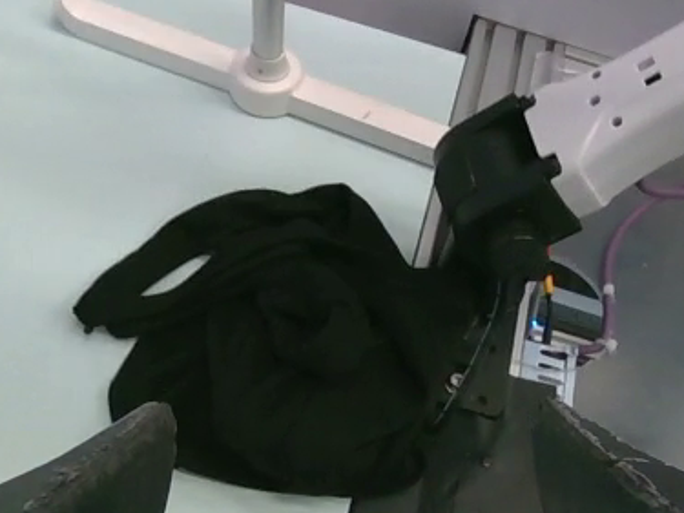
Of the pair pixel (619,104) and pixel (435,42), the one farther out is pixel (435,42).
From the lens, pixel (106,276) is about 48.3 cm away.
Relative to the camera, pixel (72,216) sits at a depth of 51.7 cm.
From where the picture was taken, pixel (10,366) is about 44.4 cm away.
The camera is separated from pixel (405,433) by 40.1 cm.
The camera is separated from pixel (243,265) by 45.5 cm.
